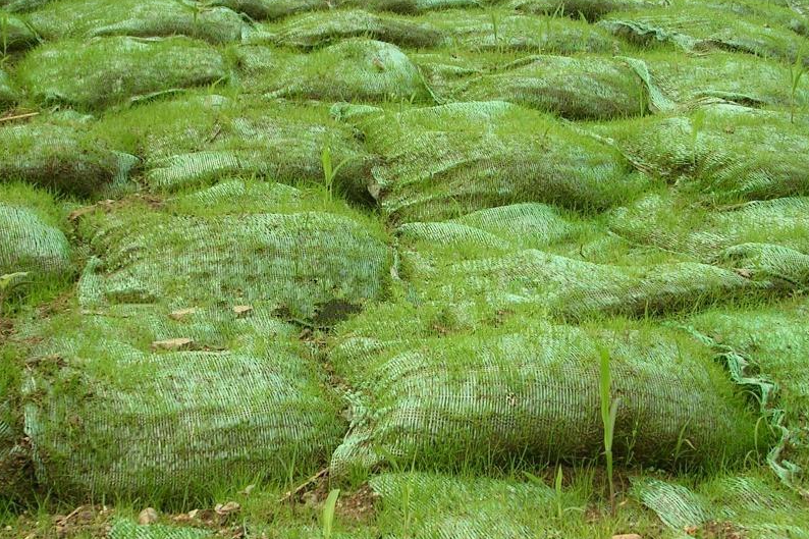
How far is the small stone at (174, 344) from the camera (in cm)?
253.7
